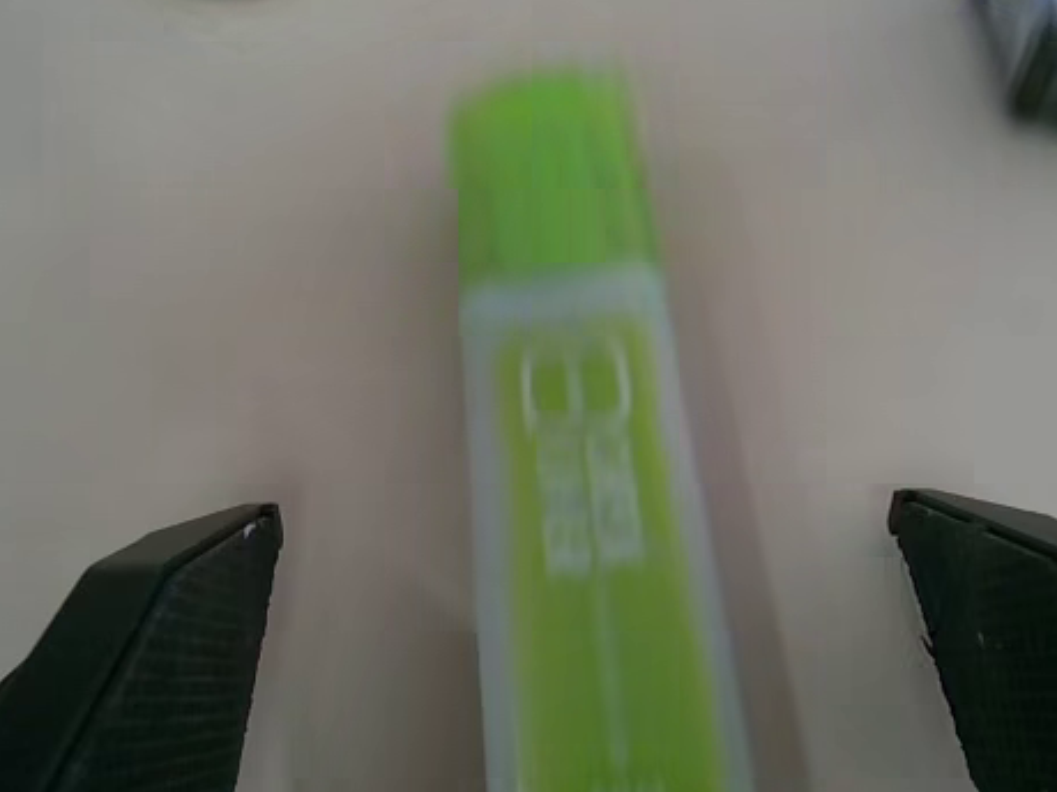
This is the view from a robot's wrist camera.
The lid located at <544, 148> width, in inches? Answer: 0.9 inches
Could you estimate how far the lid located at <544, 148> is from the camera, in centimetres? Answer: 11.0 centimetres
